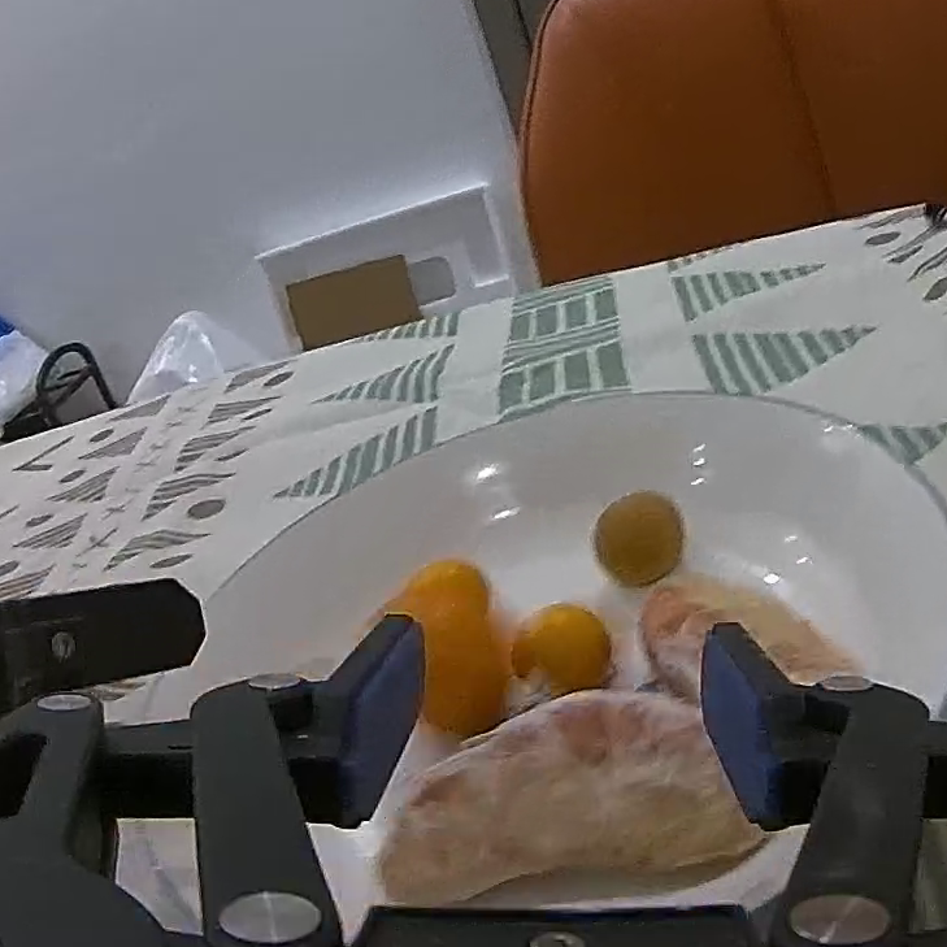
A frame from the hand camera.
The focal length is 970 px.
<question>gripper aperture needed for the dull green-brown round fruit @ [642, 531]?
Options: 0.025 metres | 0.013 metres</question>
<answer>0.025 metres</answer>
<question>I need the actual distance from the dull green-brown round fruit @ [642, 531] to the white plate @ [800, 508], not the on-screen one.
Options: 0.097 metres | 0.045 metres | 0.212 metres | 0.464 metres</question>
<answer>0.045 metres</answer>
